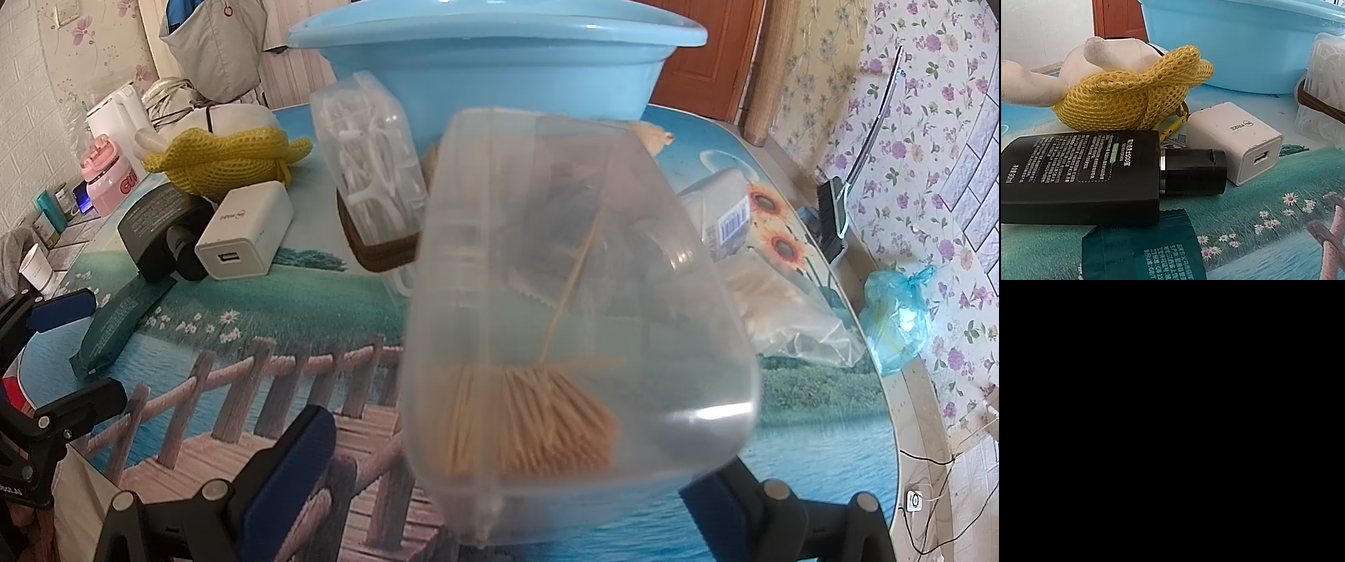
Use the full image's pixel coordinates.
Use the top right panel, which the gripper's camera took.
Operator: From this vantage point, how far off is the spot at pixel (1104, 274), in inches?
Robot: about 4.4 inches
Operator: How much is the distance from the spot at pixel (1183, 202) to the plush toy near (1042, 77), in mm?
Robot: about 98 millimetres
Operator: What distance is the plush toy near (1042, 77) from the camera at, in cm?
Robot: about 14.5 centimetres
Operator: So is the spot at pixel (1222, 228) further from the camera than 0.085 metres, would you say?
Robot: yes
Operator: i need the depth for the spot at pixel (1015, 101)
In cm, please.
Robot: about 13.9 centimetres
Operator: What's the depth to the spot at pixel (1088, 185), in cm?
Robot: about 12.8 centimetres
